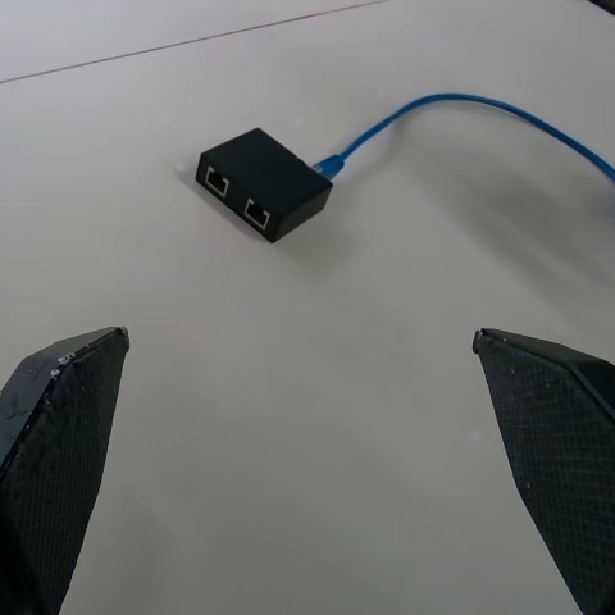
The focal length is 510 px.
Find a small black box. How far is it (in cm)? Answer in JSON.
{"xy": [250, 172], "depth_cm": 23.0}
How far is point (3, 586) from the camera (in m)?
0.06
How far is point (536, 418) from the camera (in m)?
0.08
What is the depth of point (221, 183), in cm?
23.0
